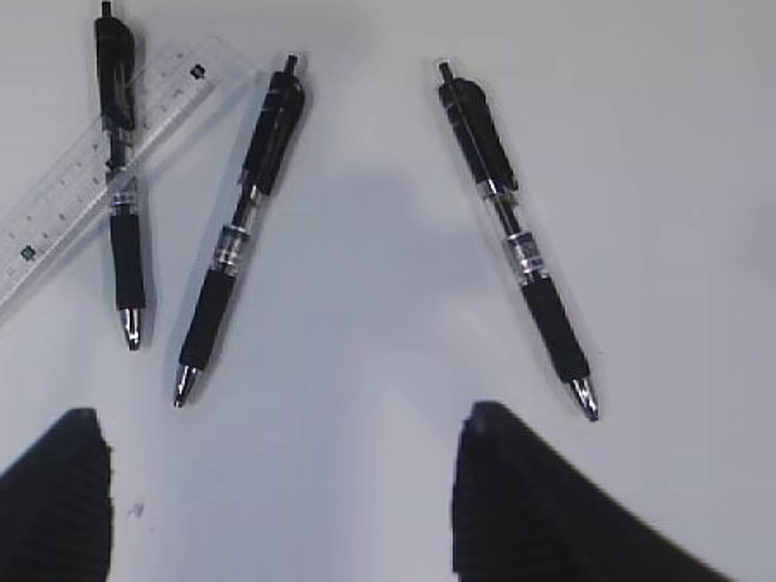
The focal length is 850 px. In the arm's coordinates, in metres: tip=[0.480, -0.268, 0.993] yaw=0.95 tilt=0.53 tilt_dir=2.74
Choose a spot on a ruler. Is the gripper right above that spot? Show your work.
Ruler: at (63, 206)
Where the gripper would land: (333, 364)
Error right in the picture ≈ -0.108 m
Error up in the picture ≈ 0.064 m
Picture right, in the arm's axes = (cos(yaw), sin(yaw)) = (cos(0.95), sin(0.95)) = (0.582, 0.813)
Picture up, in the arm's axes = (-sin(yaw), cos(yaw)) = (-0.813, 0.582)
Move = error right × picture right + error up × picture up = -0.108 × (0.582, 0.813) + 0.064 × (-0.813, 0.582) = (-0.115, -0.051) m
Goal = tip + move = (0.480, -0.268) + (-0.115, -0.051) = (0.365, -0.319) m
Length of the move = √((-0.115)² + (-0.051)²) = 0.126 m
Lined up (within 0.02 m)? 0.126 ≥ 0.02, so no
